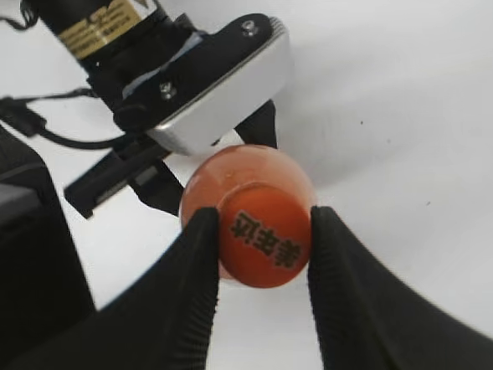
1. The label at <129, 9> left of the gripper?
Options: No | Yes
Yes
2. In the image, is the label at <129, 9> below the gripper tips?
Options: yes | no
no
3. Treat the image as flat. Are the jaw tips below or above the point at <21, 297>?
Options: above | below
above
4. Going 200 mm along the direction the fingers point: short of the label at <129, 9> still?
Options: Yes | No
No
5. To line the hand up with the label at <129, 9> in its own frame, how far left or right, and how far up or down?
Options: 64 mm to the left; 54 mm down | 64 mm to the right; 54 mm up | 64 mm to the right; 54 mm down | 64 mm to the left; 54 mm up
64 mm to the left; 54 mm up
